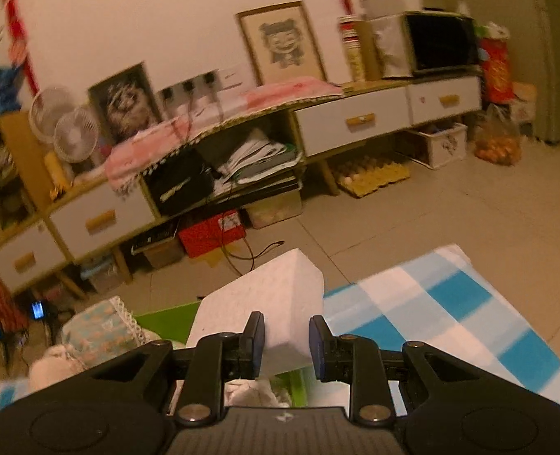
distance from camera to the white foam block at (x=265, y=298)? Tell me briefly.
Estimated at 152 mm.
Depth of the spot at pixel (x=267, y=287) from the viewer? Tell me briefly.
Roughly 156 mm.
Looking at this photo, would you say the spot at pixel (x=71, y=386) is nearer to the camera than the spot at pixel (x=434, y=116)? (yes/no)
Yes
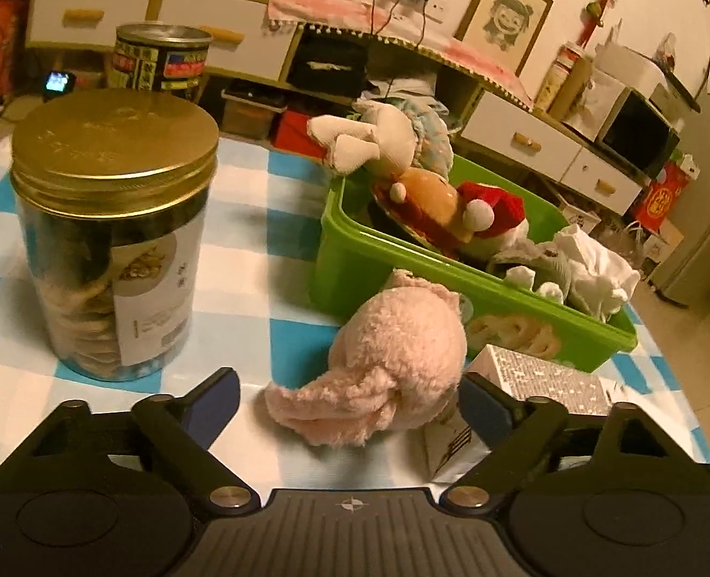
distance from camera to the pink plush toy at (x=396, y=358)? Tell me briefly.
Estimated at 146 mm.
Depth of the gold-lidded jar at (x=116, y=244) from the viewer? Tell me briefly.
Roughly 116 mm.
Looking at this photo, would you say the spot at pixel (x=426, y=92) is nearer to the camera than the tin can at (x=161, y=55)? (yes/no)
No
